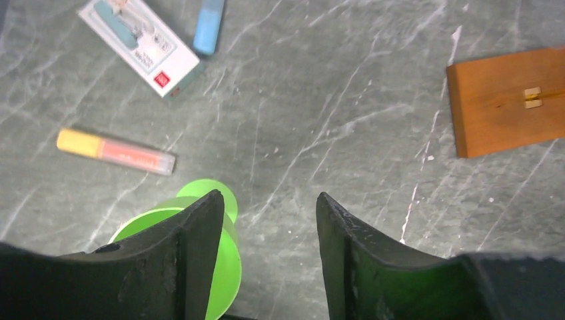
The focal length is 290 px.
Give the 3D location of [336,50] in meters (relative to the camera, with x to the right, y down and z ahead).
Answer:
(0.067, -0.136, 0.350)

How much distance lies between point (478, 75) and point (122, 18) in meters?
0.414

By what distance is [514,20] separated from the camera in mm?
383

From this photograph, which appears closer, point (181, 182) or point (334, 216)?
point (334, 216)

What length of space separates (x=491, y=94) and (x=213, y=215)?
0.397 m

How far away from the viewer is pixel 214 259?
4.90 inches

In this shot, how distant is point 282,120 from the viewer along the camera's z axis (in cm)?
34.5

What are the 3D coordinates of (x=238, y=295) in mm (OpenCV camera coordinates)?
(-53, 164, 352)

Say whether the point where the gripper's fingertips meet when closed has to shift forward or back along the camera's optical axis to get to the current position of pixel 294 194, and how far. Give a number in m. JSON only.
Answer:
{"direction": "forward", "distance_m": 0.204}

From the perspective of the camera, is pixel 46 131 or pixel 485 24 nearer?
pixel 46 131

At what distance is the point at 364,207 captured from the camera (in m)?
0.368

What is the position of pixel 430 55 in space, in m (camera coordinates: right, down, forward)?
(0.193, -0.137, 0.368)

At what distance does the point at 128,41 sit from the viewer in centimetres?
28.5

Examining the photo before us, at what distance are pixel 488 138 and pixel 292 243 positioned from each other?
285 mm

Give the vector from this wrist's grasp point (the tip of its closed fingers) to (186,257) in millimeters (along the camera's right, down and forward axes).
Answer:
(-24, 12, -60)

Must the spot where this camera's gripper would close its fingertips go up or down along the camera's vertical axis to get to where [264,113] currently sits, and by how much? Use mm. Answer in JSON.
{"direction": "up", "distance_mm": 75}

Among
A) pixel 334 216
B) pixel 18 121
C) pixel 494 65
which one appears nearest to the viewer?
pixel 334 216

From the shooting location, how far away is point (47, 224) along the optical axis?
31.6cm

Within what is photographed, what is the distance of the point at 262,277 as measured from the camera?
355 mm

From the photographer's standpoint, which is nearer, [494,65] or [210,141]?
[210,141]

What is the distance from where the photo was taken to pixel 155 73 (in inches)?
11.44

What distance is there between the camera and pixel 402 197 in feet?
1.231

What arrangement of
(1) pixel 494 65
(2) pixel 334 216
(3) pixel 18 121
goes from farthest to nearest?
(1) pixel 494 65 → (3) pixel 18 121 → (2) pixel 334 216

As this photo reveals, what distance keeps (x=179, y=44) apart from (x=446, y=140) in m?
0.347

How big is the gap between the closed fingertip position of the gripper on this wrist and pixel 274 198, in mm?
203

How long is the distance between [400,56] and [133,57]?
311 millimetres

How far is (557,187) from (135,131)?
0.573 metres
